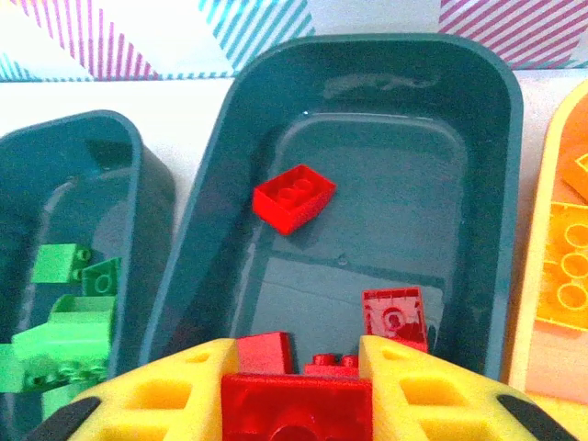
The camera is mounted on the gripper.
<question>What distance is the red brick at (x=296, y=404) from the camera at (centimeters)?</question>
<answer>Roughly 7.0 centimeters</answer>
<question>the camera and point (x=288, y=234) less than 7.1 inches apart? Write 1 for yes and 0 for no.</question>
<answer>0</answer>
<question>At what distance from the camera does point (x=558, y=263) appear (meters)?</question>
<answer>Roughly 0.184 meters</answer>
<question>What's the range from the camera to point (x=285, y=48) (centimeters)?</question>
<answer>Roughly 22.1 centimeters</answer>
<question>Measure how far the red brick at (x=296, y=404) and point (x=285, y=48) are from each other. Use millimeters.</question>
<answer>Roughly 207 millimeters</answer>
